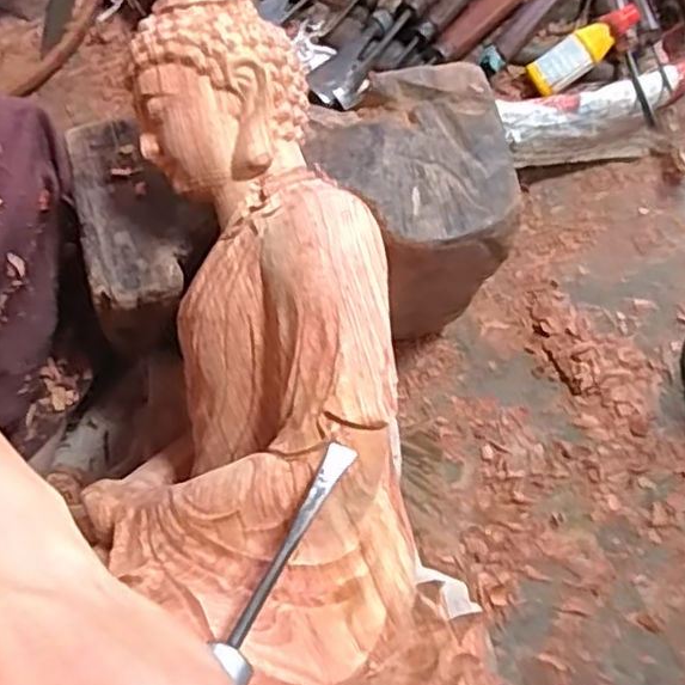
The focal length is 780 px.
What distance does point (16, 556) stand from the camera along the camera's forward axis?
0.175 meters

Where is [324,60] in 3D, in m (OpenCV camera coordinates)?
(-0.011, -0.175, 0.474)

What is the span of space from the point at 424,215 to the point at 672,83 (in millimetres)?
239

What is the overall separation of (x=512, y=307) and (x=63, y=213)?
11.18 inches

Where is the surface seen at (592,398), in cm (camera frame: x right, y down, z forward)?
(15.8, 3.5, 50.2)

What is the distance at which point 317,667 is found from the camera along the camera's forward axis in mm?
235

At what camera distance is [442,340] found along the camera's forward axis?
50.8 centimetres

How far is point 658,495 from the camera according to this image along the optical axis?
490mm

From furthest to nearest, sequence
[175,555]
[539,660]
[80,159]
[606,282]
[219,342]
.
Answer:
1. [606,282]
2. [539,660]
3. [80,159]
4. [219,342]
5. [175,555]

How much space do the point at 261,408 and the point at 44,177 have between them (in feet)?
0.697

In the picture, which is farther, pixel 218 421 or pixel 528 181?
pixel 528 181

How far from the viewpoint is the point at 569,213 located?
0.532 metres

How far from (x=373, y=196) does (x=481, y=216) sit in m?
0.049

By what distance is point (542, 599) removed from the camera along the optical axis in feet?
1.550

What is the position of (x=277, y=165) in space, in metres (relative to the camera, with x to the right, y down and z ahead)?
(-0.026, -0.071, 0.305)

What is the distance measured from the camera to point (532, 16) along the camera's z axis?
1.627ft

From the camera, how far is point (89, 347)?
1.345 ft

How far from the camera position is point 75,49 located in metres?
0.545

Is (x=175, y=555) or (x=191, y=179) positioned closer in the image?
(x=175, y=555)

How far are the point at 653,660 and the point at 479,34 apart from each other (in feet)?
1.291

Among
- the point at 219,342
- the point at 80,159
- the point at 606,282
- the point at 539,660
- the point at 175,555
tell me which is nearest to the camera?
the point at 175,555

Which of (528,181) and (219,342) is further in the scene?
(528,181)

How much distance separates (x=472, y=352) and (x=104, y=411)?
0.232 m
